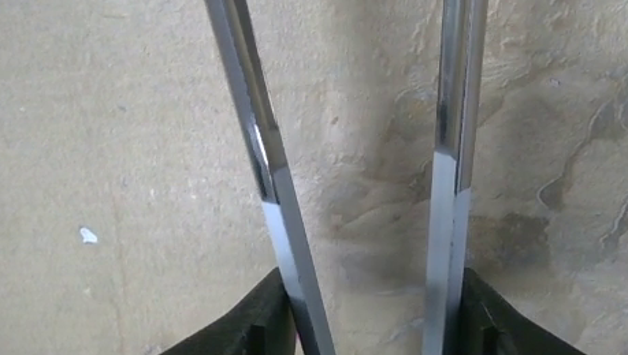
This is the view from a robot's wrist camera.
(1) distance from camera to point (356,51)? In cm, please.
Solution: Maybe 14.3 centimeters.
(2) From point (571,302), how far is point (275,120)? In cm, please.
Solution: Just about 9.2 centimeters.
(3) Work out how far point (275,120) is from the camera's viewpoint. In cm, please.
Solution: Roughly 14.4 centimeters.
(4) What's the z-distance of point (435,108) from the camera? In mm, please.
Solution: Estimated at 141 millimeters.
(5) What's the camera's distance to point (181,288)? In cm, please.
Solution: About 18.5 centimeters.
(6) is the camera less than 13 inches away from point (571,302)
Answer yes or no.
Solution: Yes.
